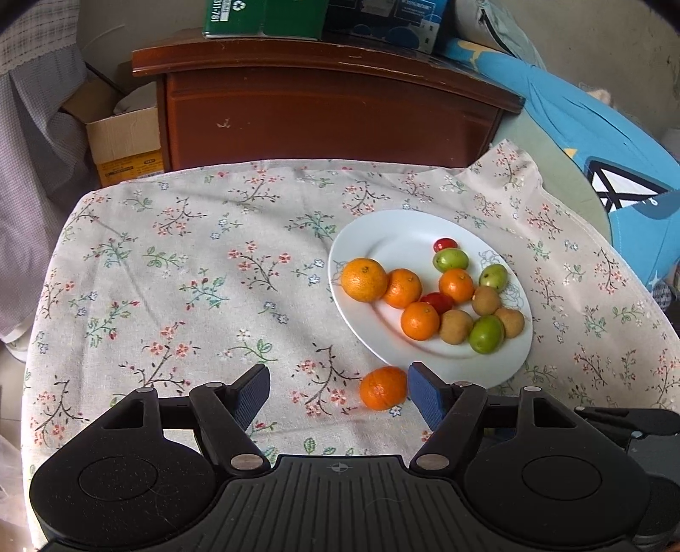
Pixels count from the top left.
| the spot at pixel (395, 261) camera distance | 292 mm. |
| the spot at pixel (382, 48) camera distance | 305 mm. |
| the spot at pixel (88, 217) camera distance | 252 mm. |
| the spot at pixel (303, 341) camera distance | 224 mm. |
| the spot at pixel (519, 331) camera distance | 241 mm. |
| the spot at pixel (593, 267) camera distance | 294 mm. |
